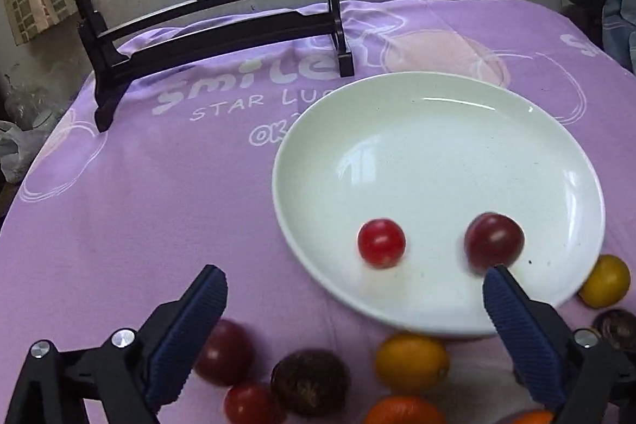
Do you know how wide the small red tomato at (381, 241) is? approx. 2.9 centimetres
Which is at a greater distance from the camera, the small red tomato at (381, 241) or the white plate at (423, 151)? the white plate
